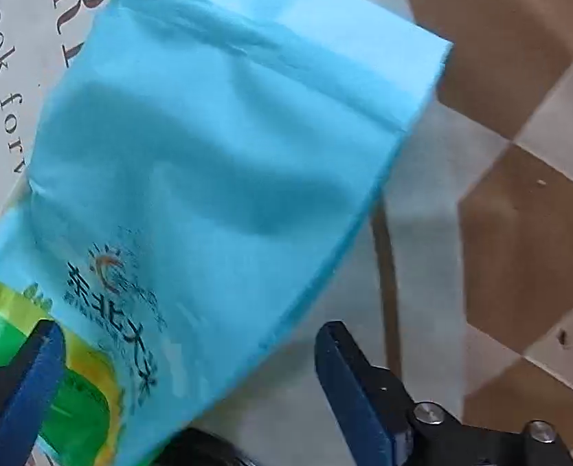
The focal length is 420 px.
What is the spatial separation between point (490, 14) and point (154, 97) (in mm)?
96

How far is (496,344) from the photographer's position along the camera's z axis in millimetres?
121

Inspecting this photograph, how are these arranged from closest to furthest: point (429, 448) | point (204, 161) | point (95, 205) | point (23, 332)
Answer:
point (429, 448) < point (204, 161) < point (95, 205) < point (23, 332)

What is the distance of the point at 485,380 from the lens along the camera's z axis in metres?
0.125

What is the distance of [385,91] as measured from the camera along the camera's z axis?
8.1cm

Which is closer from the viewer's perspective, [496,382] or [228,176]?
[228,176]

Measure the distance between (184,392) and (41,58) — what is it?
15.8 cm

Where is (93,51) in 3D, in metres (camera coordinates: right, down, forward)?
(-0.050, -0.050, 0.099)

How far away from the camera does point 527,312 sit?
115mm

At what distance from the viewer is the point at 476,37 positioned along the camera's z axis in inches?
4.04

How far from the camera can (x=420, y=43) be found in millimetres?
96

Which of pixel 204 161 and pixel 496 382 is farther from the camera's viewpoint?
pixel 496 382

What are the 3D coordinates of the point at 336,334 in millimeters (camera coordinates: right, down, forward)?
(14, 26, 110)

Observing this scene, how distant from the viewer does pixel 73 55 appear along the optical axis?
15.0 centimetres

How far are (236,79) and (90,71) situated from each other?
0.043 metres

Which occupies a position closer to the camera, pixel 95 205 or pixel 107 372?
pixel 95 205

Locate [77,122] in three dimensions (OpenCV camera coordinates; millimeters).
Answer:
(-57, -31, 104)

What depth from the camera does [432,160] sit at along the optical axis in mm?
117

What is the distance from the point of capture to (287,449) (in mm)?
161

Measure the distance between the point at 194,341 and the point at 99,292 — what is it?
0.051m

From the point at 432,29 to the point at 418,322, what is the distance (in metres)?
0.087

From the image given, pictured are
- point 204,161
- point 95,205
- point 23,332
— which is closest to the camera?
point 204,161

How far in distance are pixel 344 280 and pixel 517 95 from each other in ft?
0.256
